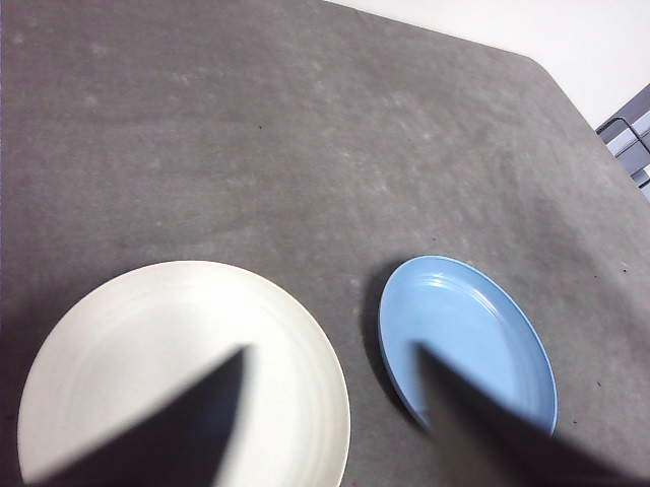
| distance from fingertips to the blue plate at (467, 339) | 37.0 cm |
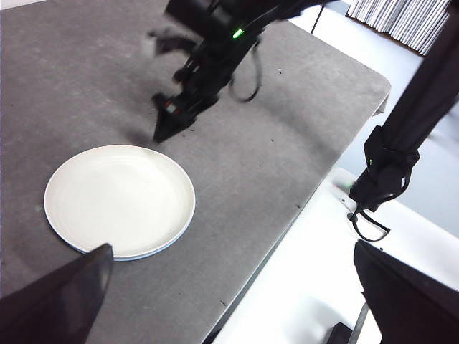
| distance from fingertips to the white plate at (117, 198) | 41.5 cm |
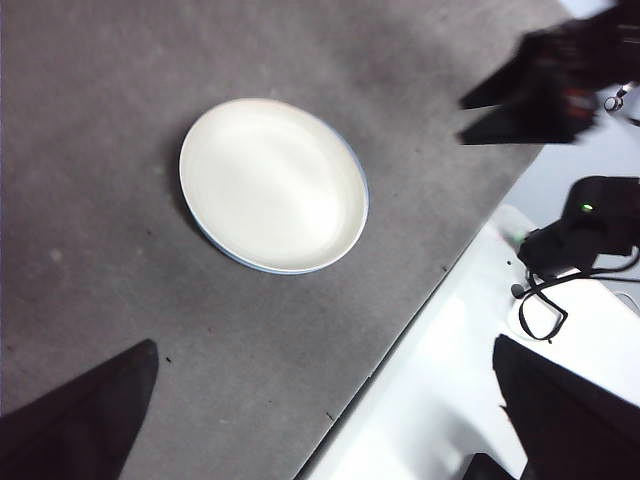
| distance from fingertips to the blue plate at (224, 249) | 33.5 cm |
